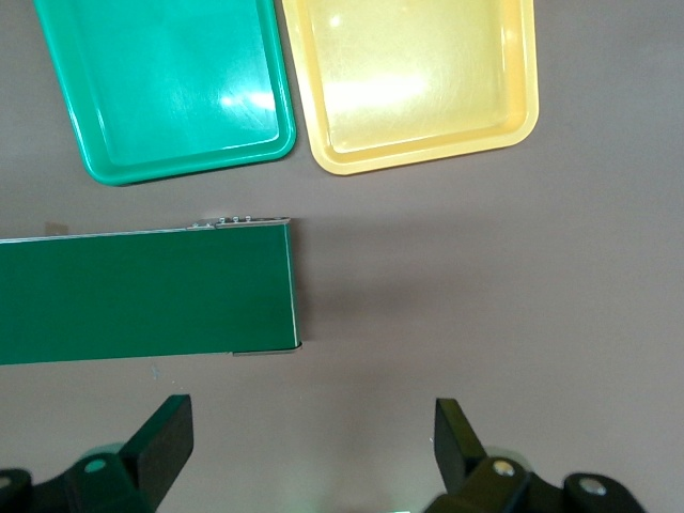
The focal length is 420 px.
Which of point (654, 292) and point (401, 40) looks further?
point (654, 292)

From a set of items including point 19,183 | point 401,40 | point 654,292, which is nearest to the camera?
point 401,40

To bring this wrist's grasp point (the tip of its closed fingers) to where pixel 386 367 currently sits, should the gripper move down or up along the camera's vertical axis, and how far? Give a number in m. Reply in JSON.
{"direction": "down", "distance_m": 0.093}

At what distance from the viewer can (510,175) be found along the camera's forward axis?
515 millimetres

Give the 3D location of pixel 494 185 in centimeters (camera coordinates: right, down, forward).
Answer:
(18.8, -9.2, 51.8)

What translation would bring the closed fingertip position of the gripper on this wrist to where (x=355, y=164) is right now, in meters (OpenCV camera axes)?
(0.023, -0.170, 0.321)

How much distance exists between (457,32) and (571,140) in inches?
7.50

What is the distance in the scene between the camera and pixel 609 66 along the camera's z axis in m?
0.484

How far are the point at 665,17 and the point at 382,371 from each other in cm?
54.8

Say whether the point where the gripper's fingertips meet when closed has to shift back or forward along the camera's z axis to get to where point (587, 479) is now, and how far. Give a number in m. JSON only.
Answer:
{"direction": "back", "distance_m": 0.066}

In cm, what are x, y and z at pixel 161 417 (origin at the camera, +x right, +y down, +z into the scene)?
(-5.8, 5.1, 13.0)

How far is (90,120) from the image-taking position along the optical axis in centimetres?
48.3

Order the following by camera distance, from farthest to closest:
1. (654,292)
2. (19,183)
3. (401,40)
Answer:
(654,292) → (19,183) → (401,40)

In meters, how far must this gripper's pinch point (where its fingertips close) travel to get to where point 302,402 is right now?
0.456

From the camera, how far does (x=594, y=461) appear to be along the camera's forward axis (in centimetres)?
62.4

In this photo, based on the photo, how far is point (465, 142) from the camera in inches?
18.96

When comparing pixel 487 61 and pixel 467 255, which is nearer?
pixel 487 61

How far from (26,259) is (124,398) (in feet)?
0.787

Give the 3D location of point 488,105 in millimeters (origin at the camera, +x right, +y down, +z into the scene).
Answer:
(173, -184, 493)

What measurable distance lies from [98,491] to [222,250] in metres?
0.381

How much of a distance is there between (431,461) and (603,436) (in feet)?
0.851

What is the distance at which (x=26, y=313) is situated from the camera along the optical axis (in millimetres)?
475

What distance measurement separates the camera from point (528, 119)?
47.3cm

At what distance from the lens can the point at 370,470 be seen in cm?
62.4

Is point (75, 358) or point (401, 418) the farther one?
point (401, 418)

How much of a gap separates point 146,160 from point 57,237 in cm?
13.3

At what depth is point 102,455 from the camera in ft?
0.355
